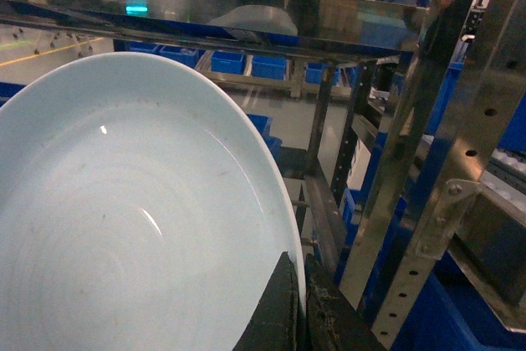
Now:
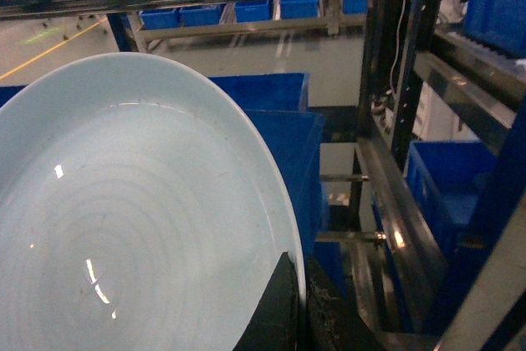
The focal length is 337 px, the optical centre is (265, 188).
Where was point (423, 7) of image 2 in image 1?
[361, 83]
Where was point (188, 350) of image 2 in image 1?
moved
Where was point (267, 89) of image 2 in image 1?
hidden
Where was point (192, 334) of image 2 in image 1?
moved
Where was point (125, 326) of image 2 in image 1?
moved
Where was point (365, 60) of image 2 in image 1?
[317, 115]
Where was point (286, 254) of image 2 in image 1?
on the gripper
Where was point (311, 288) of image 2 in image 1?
on the gripper
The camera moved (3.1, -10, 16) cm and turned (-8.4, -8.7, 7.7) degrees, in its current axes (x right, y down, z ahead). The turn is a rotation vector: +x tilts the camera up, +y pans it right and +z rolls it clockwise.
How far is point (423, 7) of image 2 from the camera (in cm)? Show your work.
Match in image 1: (361, 83)
Lens distortion: small
Without the rotation = (361, 83) rotated by (8.4, 8.7, -7.7) degrees = (407, 0)
Parallax in x = 407 − 423 = -16 px
Pixels from centre = 407 − 265 = 142 px
Depth = (focal length × move right − pixels from centre × move ahead) / parallax = (337 × 3.1 − 142 × 16) / (-16) = (1044.7 − 2272) / (-16) = -1227.3 / (-16) = 76.7 cm
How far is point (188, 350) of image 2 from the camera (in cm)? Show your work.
Match in image 1: it moved, so can't triangulate
Estimated depth ≈ 11.1 cm
